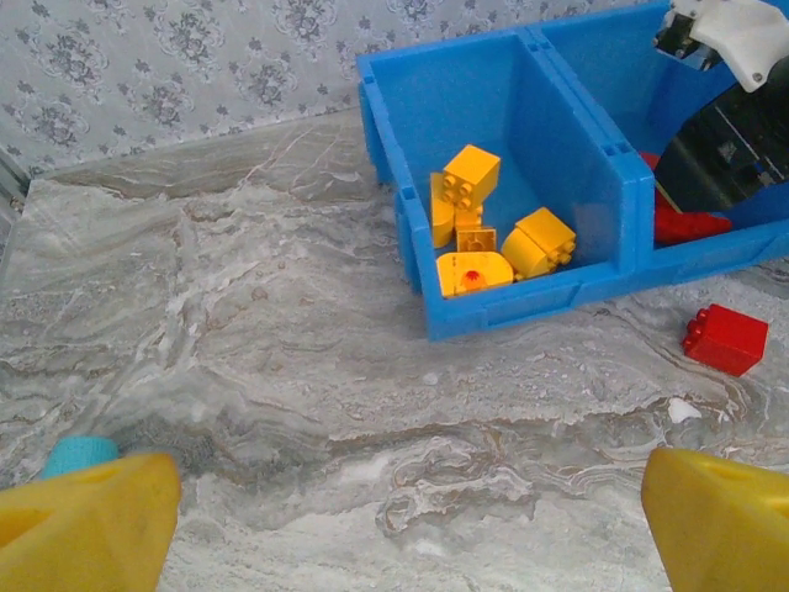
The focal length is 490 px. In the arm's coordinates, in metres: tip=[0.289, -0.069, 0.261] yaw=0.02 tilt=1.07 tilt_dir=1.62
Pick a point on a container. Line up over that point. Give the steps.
Container: at (530, 297)
Going straight down, the gripper lands at: (430, 590)
Gap right in the picture: about 0.075 m
Gap up in the picture: about 0.170 m
Picture right, in the arm's axes = (cos(yaw), sin(yaw)) = (cos(0.02), sin(0.02)) = (1.000, 0.020)
Picture up, in the arm's axes = (-sin(yaw), cos(yaw)) = (-0.020, 1.000)
Move = gap right * picture right + gap up * picture up = 0.075 * (1.000, 0.020) + 0.170 * (-0.020, 1.000) = (0.072, 0.172) m
New position = tip + move = (0.289, -0.069) + (0.072, 0.172) = (0.361, 0.103) m
Length of the move = sqrt(0.072^2 + 0.172^2) = 0.186 m
Lined up already (within 0.02 m)? 0.186 >= 0.02, so no
